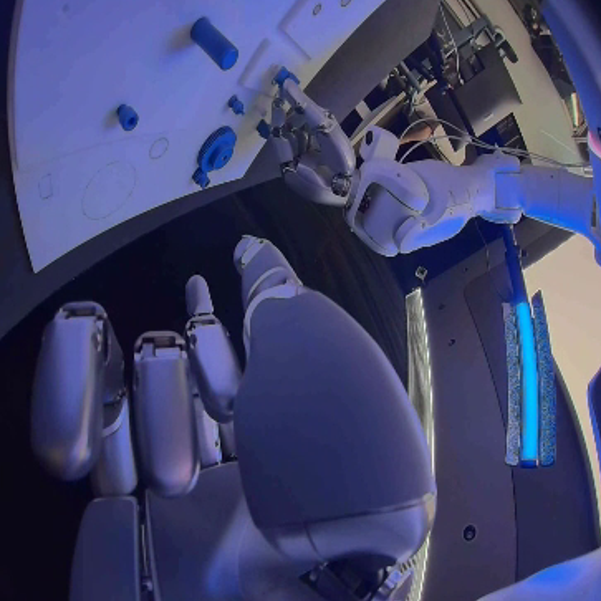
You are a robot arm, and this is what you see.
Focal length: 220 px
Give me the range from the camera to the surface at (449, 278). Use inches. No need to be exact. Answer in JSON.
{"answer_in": 100}
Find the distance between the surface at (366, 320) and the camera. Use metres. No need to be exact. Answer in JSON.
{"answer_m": 1.62}
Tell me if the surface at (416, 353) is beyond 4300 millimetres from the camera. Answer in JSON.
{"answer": false}
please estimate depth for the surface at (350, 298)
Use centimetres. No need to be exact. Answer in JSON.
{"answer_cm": 151}
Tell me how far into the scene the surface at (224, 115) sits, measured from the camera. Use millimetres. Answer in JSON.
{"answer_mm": 232}
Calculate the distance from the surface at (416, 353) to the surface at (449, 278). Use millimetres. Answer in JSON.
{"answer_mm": 1048}
